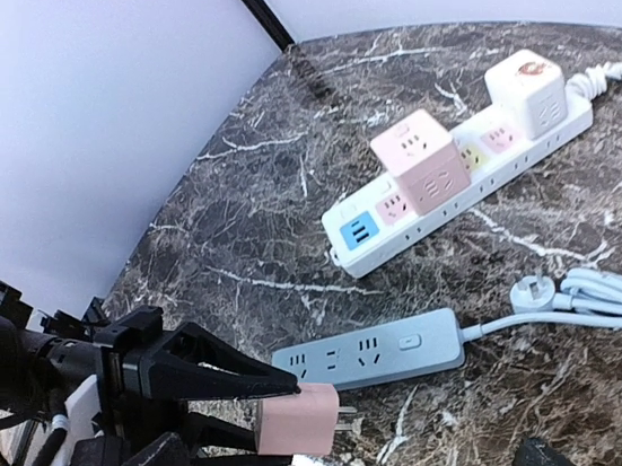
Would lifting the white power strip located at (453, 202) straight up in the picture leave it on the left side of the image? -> No.
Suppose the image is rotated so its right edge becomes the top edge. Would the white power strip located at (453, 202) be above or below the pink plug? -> Above.
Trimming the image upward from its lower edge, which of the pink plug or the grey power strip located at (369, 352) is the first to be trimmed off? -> The pink plug.
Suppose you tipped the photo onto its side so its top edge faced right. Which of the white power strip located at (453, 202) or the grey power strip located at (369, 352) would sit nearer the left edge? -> The grey power strip.
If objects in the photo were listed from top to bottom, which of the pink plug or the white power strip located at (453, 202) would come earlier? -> The white power strip.
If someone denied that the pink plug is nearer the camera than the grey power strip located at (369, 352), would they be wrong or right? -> Wrong.
